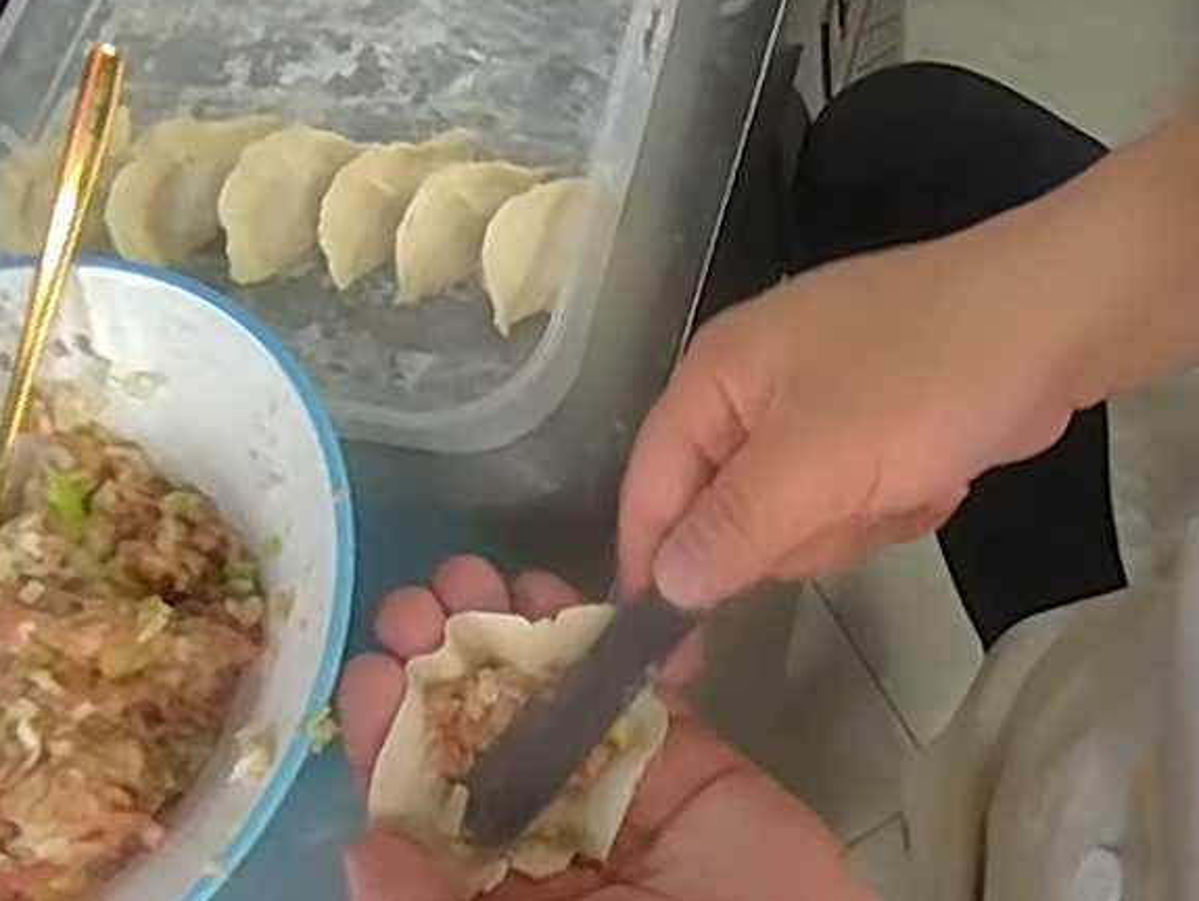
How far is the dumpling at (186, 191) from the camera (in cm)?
38.4
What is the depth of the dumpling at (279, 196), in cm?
37.6
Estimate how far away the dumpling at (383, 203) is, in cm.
37.1
